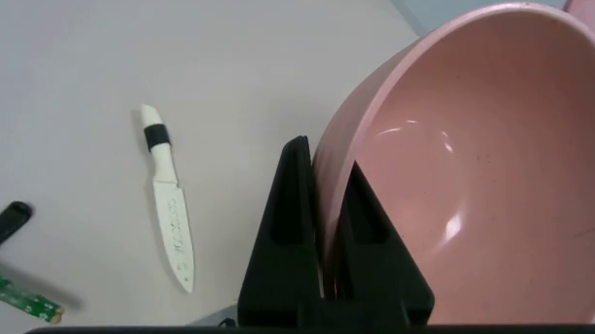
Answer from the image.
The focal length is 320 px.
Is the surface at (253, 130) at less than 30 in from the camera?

Yes

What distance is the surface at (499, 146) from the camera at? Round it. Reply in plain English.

The surface at (499, 146) sits about 6 in away.

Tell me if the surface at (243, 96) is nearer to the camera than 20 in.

Yes

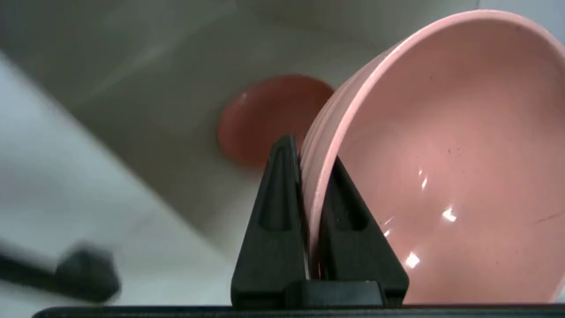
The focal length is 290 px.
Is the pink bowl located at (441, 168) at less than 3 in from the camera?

No

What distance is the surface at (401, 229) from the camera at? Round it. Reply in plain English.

The surface at (401, 229) sits about 6 in away.

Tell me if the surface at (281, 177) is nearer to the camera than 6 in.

Yes

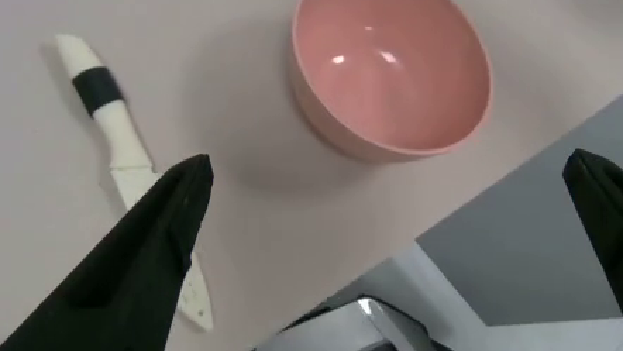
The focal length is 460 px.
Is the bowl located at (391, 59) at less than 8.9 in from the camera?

No

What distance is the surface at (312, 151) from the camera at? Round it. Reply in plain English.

The surface at (312, 151) sits about 13 in away.

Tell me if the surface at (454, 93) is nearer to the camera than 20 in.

Yes

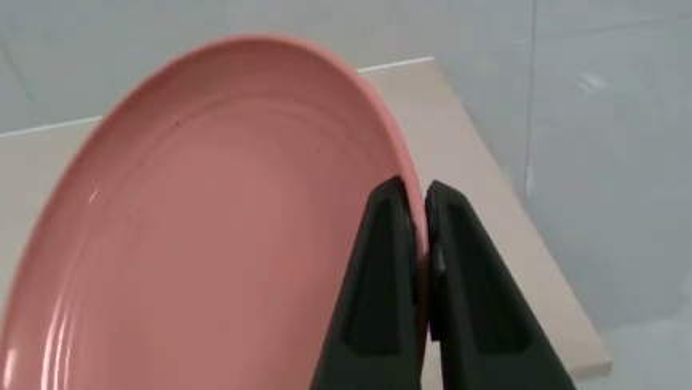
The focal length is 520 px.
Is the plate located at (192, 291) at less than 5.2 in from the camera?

No

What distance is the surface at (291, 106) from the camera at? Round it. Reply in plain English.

The surface at (291, 106) sits about 6 in away.

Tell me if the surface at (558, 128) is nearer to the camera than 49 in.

Yes

